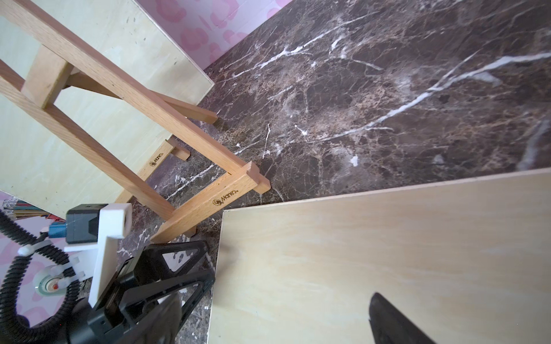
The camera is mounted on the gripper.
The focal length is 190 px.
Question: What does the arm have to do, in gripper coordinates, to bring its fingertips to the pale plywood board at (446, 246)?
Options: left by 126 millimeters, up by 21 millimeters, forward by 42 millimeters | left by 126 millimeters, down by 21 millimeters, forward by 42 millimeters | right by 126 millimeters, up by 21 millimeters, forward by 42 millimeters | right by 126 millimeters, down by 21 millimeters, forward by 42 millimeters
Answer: right by 126 millimeters, down by 21 millimeters, forward by 42 millimeters

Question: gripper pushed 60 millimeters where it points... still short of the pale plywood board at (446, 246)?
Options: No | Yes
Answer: No

